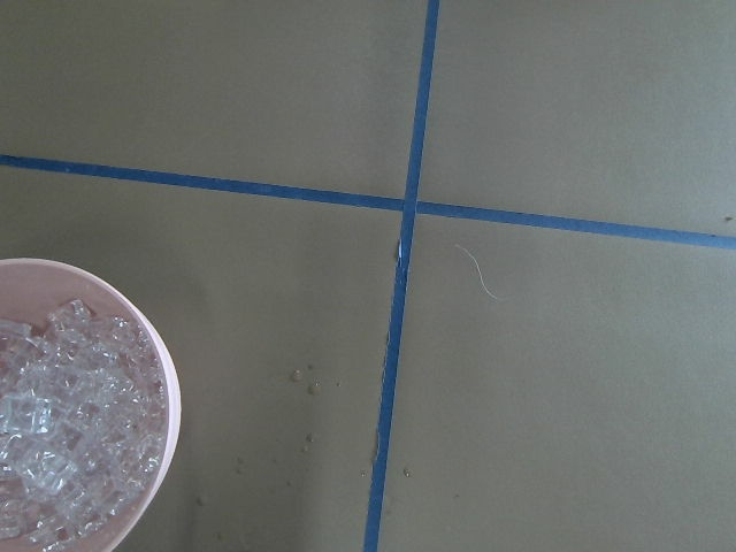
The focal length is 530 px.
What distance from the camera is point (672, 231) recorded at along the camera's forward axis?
0.435 metres

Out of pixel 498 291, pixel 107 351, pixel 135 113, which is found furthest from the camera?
pixel 135 113

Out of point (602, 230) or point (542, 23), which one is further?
point (542, 23)

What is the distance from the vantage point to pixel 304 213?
17.31 inches

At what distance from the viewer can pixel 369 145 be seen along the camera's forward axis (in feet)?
1.474

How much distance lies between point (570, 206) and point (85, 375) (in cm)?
39.0

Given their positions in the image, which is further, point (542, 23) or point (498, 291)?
point (542, 23)

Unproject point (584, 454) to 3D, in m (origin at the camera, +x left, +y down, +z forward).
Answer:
(-0.165, 0.138, 0.407)

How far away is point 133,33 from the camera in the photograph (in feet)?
1.536

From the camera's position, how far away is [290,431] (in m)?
0.410

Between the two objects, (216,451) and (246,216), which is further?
(246,216)

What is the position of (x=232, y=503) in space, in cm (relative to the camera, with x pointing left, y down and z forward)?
(10.3, 17.3, 40.2)

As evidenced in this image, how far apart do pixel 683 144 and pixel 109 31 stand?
506 millimetres

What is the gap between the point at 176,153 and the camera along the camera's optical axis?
449mm

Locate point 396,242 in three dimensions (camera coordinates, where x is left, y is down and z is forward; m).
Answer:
(-0.022, -0.026, 0.435)

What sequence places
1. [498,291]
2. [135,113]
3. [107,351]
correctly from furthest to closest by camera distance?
[135,113] → [498,291] → [107,351]

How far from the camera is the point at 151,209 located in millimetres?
441

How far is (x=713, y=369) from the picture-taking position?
41.6cm

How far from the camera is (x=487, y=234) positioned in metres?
0.436

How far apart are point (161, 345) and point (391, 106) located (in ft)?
0.879

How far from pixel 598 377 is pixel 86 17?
0.533 meters

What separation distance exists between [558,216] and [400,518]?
0.269 metres

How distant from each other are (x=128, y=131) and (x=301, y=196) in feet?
0.524
